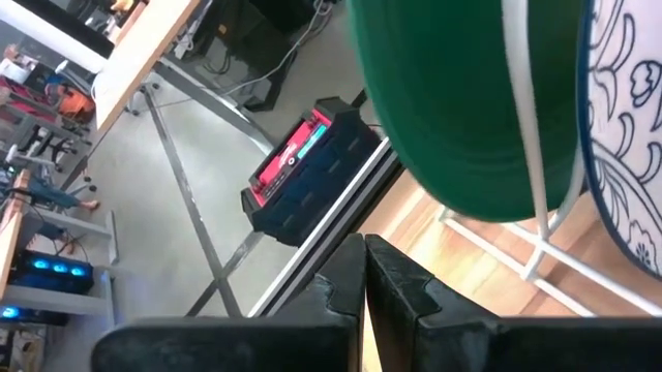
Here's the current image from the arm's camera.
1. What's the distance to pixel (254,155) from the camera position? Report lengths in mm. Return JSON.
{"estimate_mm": 2005}
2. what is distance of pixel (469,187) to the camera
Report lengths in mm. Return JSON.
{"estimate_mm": 138}
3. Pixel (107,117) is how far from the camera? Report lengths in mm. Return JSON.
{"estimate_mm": 1314}
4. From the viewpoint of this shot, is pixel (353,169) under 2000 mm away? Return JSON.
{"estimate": true}
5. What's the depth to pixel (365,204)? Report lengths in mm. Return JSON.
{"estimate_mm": 292}
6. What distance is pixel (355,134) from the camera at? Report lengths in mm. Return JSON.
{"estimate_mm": 1164}
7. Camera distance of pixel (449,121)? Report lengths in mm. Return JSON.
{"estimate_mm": 125}
